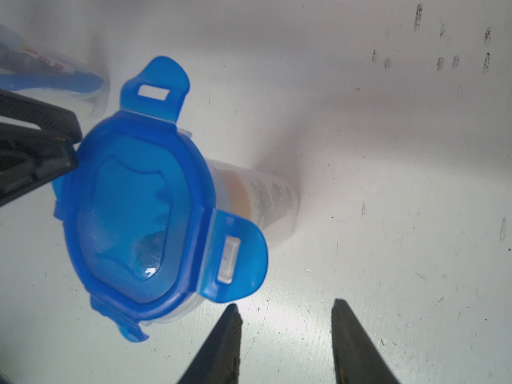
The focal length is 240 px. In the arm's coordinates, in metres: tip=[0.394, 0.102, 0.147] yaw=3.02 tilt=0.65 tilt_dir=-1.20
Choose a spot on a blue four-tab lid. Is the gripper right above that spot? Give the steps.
Blue four-tab lid: pixel (133, 208)
Going straight down, the gripper lands at: (322, 254)
Error right in the image ≈ -0.064 m
Error up in the image ≈ 0.039 m
Image right, in the arm's axes = (cos(yaw), sin(yaw)) = (cos(3.02), sin(3.02)) = (-0.993, 0.121)
Image up, in the arm's axes = (-sin(yaw), cos(yaw)) = (-0.121, -0.993)
Move = error right · image right + error up · image up = -0.064 · (-0.993, 0.121) + 0.039 · (-0.121, -0.993) = (0.059, -0.046) m
New position = tip + move = (0.394, 0.102) + (0.059, -0.046) = (0.453, 0.056) m
Length of the move = √(0.059² + (-0.046)²) = 0.075 m
Lined up (within 0.02 m)? 0.075 ≥ 0.02, so no
